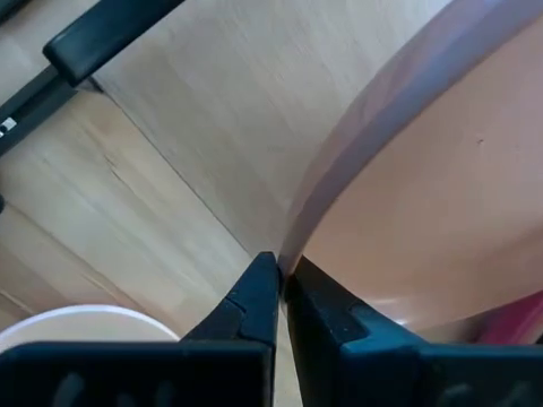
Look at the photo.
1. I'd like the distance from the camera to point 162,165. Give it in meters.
Roughly 0.273 m
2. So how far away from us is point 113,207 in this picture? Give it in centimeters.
Roughly 26.9 cm
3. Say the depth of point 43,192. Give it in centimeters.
Roughly 24.9 cm
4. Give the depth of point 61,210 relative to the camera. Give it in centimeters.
Roughly 25.6 cm
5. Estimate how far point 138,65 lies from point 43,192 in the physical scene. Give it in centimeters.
Roughly 18.0 cm
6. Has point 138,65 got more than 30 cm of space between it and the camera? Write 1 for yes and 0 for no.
0
